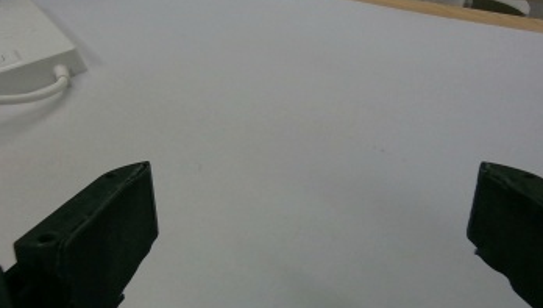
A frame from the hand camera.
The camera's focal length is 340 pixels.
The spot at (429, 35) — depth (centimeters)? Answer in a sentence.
From the viewpoint of this photo, the spot at (429, 35) is 33.0 cm away.

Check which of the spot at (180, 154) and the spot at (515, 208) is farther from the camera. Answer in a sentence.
Of the two, the spot at (180, 154) and the spot at (515, 208), the farther is the spot at (180, 154).

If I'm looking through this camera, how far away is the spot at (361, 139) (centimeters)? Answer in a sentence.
From where the picture was taken, the spot at (361, 139) is about 22.4 cm away.

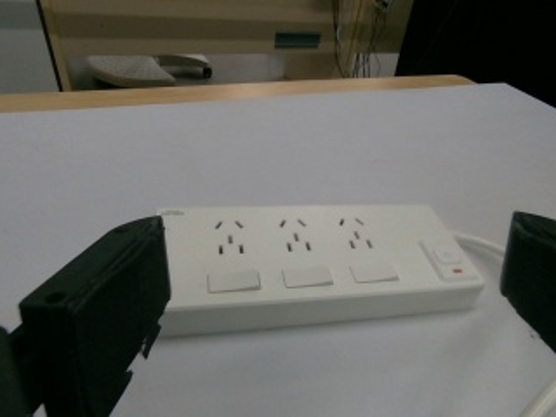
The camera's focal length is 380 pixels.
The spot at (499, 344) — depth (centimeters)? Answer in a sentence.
From the viewpoint of this photo, the spot at (499, 344) is 23.2 cm away.

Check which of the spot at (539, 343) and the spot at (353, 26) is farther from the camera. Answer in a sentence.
Of the two, the spot at (539, 343) and the spot at (353, 26), the farther is the spot at (353, 26).

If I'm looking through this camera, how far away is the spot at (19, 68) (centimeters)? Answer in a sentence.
From where the picture was taken, the spot at (19, 68) is about 119.0 cm away.

